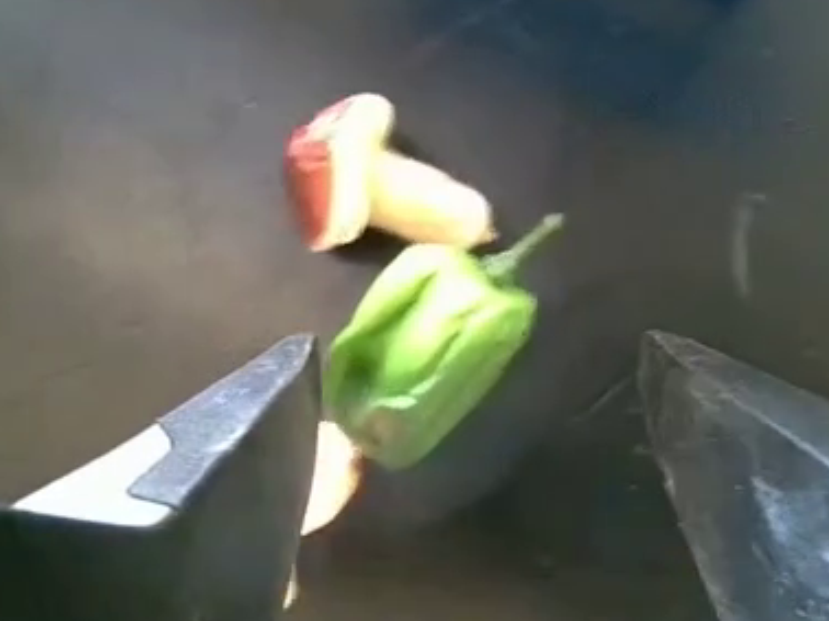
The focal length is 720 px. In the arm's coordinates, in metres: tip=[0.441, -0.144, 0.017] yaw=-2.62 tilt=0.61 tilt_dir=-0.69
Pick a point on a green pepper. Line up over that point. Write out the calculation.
Green pepper: pixel (428, 349)
Going straight down, the gripper lands at: (498, 362)
Gap right in the picture ≈ -0.009 m
Gap up in the picture ≈ 0.002 m
Picture right, in the arm's axes = (cos(yaw), sin(yaw)) = (cos(-2.62), sin(-2.62)) = (-0.867, -0.498)
Picture up, in the arm's axes = (-sin(yaw), cos(yaw)) = (0.498, -0.867)
Move = gap right × picture right + gap up × picture up = -0.009 × (-0.867, -0.498) + 0.002 × (0.498, -0.867) = (0.009, 0.003) m
New position = tip + move = (0.441, -0.144) + (0.009, 0.003) = (0.450, -0.141) m
Distance to move = √(0.009² + 0.003²) = 0.009 m
Already lined up (within 0.02 m)? 0.009 < 0.02, so yes
